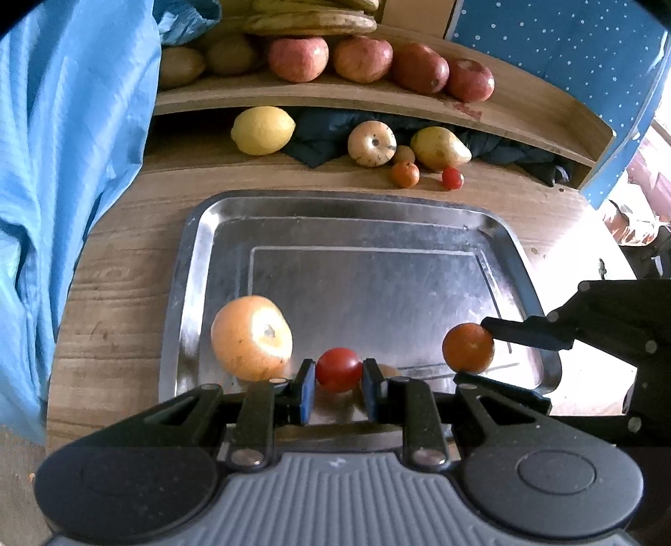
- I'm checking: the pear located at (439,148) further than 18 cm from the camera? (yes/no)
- Yes.
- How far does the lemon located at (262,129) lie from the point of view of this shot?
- 26.1 cm.
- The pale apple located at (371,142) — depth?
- 28.3 cm.
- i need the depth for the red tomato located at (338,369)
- 15.1 cm.
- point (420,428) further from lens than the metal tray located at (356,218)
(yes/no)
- No.
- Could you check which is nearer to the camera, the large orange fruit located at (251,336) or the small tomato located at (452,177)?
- The large orange fruit.
